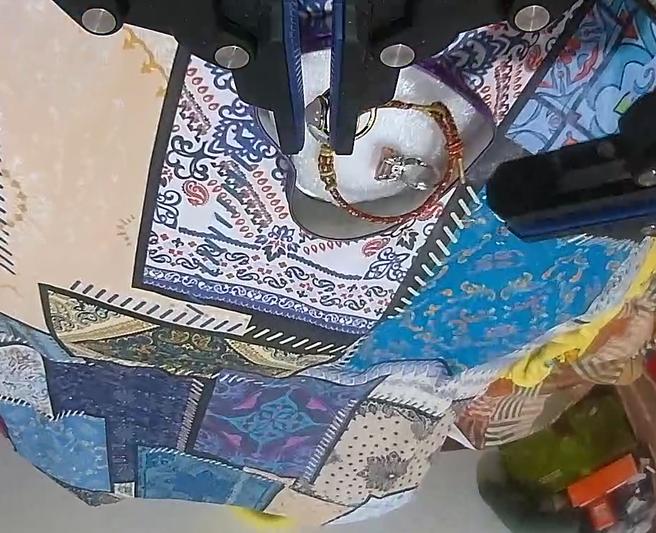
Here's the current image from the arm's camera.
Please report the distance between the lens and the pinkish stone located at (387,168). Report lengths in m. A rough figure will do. 0.18
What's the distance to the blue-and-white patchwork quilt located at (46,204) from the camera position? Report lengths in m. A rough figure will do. 0.21
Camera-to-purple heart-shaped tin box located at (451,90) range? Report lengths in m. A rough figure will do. 0.15
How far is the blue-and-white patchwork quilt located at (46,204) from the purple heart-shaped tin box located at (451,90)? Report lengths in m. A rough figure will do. 0.23
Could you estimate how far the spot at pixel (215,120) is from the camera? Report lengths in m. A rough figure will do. 0.19
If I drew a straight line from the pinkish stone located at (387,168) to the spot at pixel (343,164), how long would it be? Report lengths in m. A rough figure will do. 0.02
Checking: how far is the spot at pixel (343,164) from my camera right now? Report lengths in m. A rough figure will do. 0.19
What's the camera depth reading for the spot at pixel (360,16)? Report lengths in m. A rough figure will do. 0.07
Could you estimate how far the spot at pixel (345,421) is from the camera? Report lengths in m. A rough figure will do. 0.57
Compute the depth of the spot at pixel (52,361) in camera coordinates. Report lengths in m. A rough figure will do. 0.45
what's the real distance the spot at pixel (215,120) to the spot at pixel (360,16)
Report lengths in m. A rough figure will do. 0.14
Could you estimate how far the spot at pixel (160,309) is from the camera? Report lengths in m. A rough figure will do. 0.29
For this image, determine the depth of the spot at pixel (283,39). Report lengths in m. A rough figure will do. 0.07
